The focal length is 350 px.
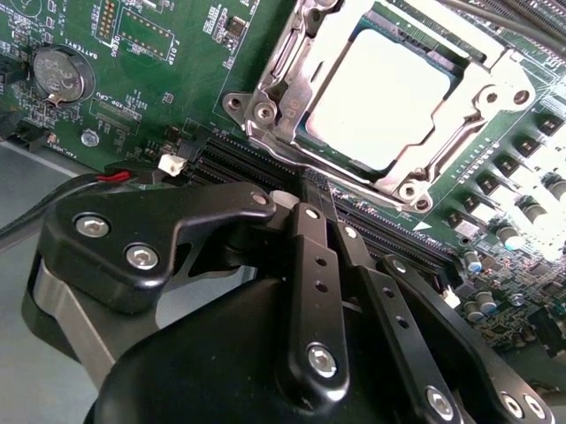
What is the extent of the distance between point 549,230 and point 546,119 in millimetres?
56

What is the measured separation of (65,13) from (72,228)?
4.12 inches

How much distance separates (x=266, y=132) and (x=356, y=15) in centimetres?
5.4

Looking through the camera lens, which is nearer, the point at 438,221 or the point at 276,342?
the point at 276,342

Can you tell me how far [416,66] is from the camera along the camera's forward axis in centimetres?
12.0

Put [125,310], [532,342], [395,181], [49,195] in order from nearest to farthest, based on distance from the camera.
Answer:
[125,310] < [49,195] < [395,181] < [532,342]

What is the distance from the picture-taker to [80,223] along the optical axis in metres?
0.07

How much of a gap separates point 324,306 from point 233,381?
26mm

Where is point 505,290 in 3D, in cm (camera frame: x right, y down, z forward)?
(11.9, 4.3, 18.4)

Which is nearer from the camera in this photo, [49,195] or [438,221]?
[49,195]

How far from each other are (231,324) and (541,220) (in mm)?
146

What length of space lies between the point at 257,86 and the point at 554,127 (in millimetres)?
112

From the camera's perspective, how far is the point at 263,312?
78 millimetres

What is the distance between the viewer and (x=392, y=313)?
85 millimetres

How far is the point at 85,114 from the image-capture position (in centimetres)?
15.1

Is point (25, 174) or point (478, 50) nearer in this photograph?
point (478, 50)

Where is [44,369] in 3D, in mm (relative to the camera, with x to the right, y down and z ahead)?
(-70, 47, 102)

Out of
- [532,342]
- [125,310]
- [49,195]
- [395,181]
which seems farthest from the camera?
[532,342]

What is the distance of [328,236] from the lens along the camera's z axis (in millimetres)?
125

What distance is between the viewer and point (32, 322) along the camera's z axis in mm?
79

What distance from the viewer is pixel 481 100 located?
126 millimetres

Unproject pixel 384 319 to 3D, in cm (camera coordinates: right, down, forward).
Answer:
(2.4, 2.6, 8.3)

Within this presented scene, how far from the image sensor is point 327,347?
0.07 meters
